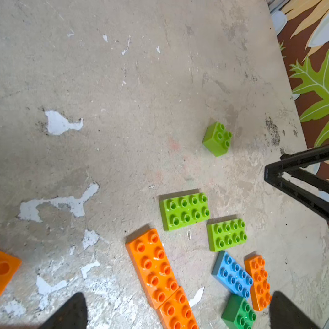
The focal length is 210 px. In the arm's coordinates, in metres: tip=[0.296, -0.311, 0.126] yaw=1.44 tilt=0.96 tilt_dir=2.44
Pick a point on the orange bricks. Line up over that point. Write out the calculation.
Orange bricks: pixel (176, 298)
Going straight down, the gripper lands at: (99, 280)
Offset right in the image ≈ 0.074 m
Offset up in the image ≈ -0.020 m
Image right, in the arm's axes = (cos(yaw), sin(yaw)) = (cos(1.44), sin(1.44)) = (0.130, 0.991)
Image up, in the arm's axes = (-sin(yaw), cos(yaw)) = (-0.991, 0.130)
Move = offset right × image right + offset up × image up = 0.074 × (0.130, 0.991) + (-0.020) × (-0.991, 0.130) = (0.029, 0.071) m
New position = tip + move = (0.296, -0.311) + (0.029, 0.071) = (0.325, -0.240) m
Distance to move = √(0.029² + 0.071²) = 0.077 m
Lined up before moving (within 0.02 m)? 0.077 ≥ 0.02, so no
